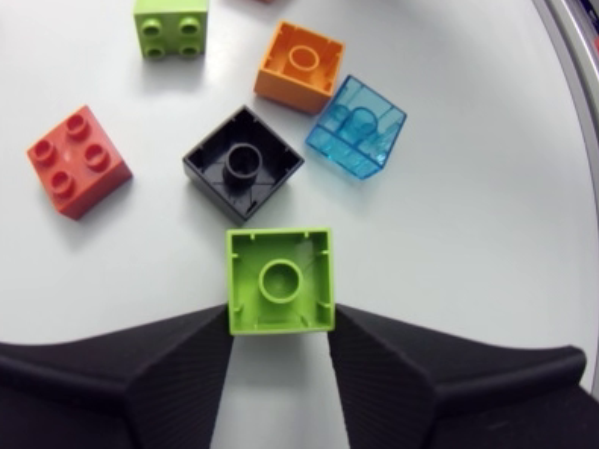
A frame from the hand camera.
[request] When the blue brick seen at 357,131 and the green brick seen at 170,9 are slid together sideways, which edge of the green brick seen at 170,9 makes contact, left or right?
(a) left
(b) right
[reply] b
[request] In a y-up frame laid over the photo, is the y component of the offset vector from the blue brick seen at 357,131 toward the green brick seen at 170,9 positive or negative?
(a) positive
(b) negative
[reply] a
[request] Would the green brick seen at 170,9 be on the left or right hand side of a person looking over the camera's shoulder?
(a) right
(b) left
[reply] b
